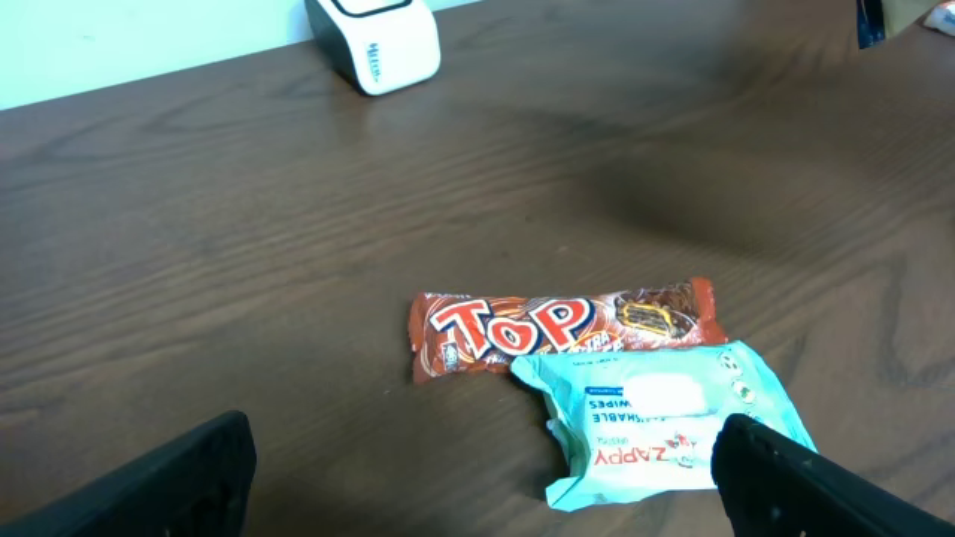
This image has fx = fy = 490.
[request] Align with the green wipes pack: left or right? Use a full sentence.
[reply] Relative to the gripper, the green wipes pack is on the right.
[request] how much distance between gripper fingers and the red Top chocolate bar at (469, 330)
Reply in plain English.
[reply] Distance from the fingertips to the red Top chocolate bar: 16.2 centimetres.
[request] Looking at this frame, should the TCP go left to align with the white barcode scanner?
[reply] yes
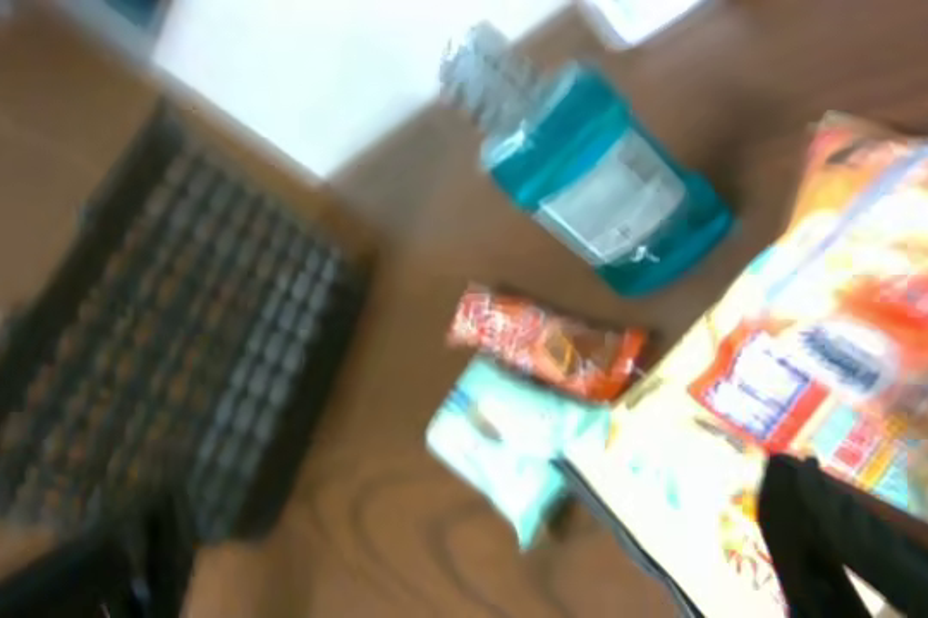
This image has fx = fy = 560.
[request] Align with the teal mouthwash bottle: left or right? Use a full sentence.
[reply] Relative to the gripper, the teal mouthwash bottle is on the right.
